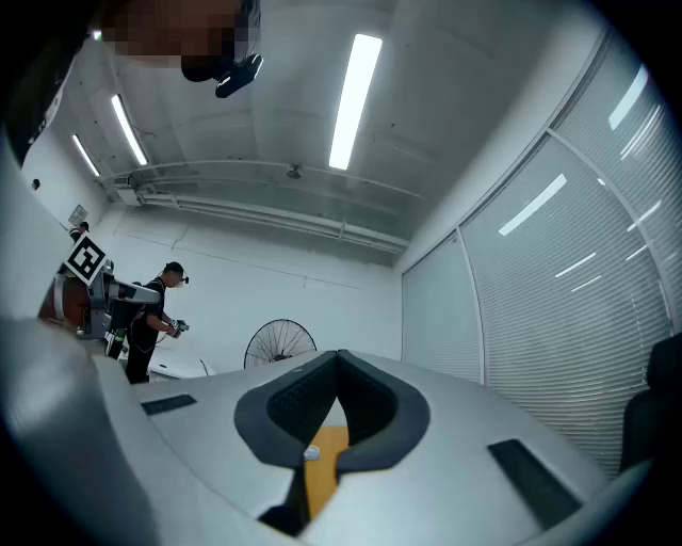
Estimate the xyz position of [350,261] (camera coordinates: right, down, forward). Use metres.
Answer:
(0.198, -0.169, 2.721)

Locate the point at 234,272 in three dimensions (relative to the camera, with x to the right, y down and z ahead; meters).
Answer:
(-1.636, 0.011, 2.298)

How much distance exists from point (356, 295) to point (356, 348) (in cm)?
76.5

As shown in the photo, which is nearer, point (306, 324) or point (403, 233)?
point (306, 324)

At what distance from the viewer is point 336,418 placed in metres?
1.57

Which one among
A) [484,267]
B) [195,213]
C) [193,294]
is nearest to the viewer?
[484,267]

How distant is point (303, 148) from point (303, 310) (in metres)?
2.49

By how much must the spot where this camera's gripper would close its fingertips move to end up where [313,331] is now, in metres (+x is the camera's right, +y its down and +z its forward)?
(-0.323, 0.746, 1.973)

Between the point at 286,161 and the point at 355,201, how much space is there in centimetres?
138.8

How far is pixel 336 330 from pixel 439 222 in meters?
1.89

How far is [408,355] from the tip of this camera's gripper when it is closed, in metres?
2.04

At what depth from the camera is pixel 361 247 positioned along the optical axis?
9.558 feet

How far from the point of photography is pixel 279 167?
244.4cm

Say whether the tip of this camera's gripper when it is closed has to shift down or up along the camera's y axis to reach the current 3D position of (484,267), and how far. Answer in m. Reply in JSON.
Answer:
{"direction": "up", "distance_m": 0.089}

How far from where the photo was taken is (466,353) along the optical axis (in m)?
0.97

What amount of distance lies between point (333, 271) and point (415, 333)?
4.915ft

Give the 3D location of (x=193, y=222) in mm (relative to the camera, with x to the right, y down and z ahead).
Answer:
(-3059, -1044, 2641)

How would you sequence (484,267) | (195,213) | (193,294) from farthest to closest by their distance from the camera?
(195,213) → (193,294) → (484,267)

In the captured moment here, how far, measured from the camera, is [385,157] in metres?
2.07

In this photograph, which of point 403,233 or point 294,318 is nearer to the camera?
point 294,318

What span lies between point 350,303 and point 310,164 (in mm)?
2334

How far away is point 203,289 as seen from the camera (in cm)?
206.7

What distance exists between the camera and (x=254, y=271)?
2362 millimetres

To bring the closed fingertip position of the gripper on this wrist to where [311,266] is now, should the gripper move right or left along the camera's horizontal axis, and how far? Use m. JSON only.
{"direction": "left", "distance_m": 0.424}

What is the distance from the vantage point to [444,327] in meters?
1.29

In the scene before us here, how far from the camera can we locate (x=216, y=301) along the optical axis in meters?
2.03

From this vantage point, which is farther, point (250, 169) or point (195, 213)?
point (195, 213)
